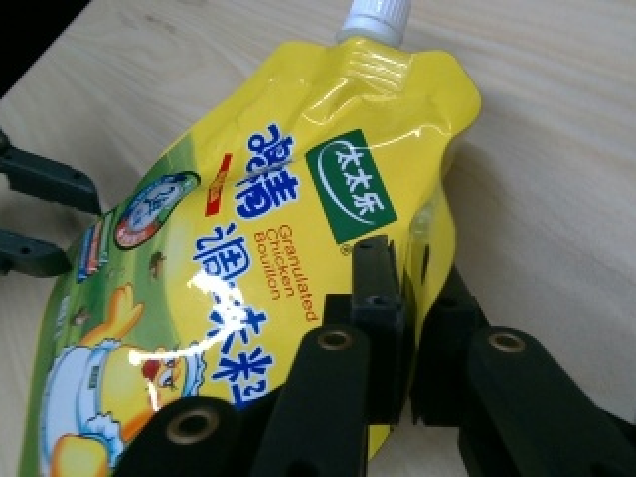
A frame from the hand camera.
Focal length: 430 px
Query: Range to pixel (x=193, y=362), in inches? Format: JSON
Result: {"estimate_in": 5.0}
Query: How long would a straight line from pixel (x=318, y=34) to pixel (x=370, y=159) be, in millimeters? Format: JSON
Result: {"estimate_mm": 125}
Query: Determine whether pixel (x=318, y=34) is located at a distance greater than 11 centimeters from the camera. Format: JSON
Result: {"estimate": true}
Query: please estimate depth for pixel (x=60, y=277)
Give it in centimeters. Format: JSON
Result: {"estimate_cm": 20.0}
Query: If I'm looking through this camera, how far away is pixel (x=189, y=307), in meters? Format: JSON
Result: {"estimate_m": 0.137}
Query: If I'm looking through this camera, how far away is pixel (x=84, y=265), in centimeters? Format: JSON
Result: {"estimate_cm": 18.5}
